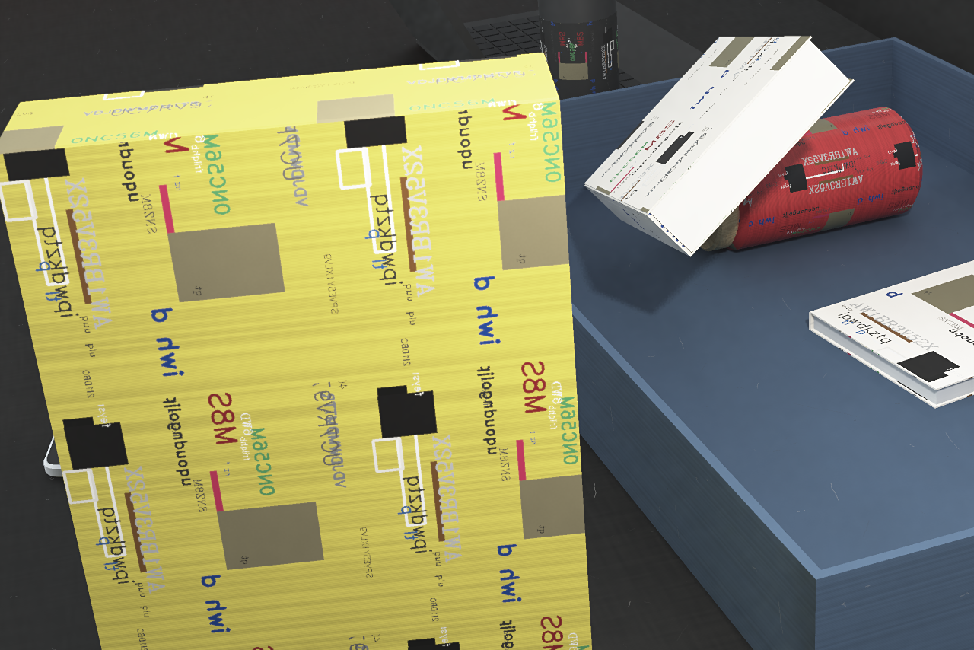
- which nearer the jar near [830, 181] or the book near [717, 136]: The book.
- the surface at [491, 325] depth value: 583 mm.
- closest between the surface at [841, 3] and the surface at [937, 213]: The surface at [937, 213].
- the surface at [781, 272] camera distance: 1094 mm.
- which farther the surface at [28, 51] or the surface at [249, 600]: The surface at [28, 51].
